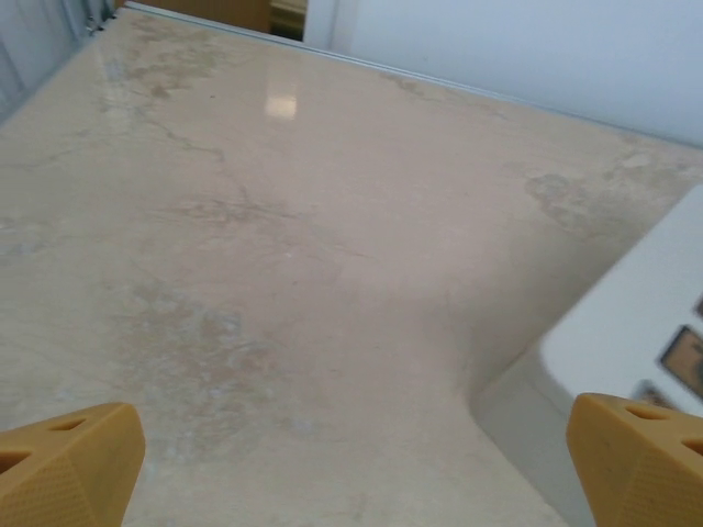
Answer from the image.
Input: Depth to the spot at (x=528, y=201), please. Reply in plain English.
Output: From the viewpoint of this photo, the spot at (x=528, y=201) is 401 millimetres away.
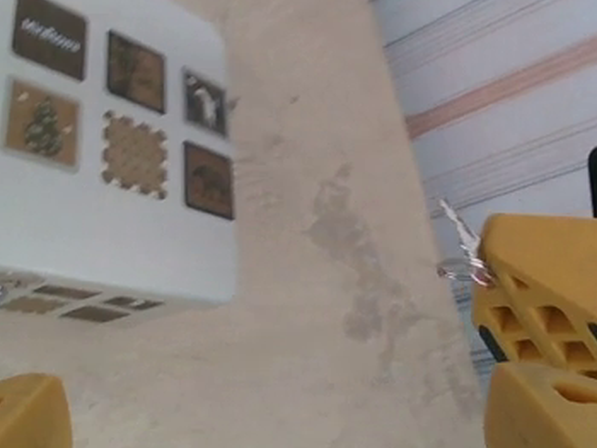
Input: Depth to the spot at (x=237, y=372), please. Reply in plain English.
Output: From the viewpoint of this photo, the spot at (x=237, y=372) is 461 millimetres away.
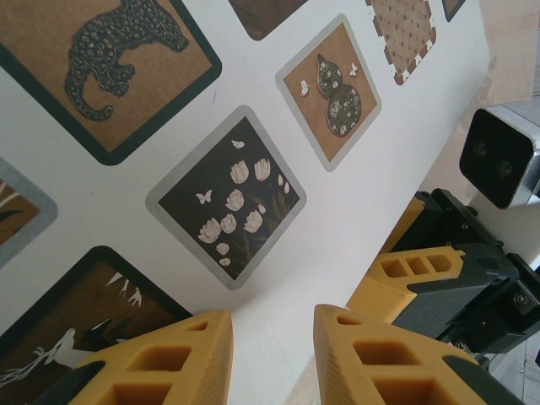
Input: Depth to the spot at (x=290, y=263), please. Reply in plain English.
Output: From the viewpoint of this photo, the spot at (x=290, y=263) is 108 millimetres away.
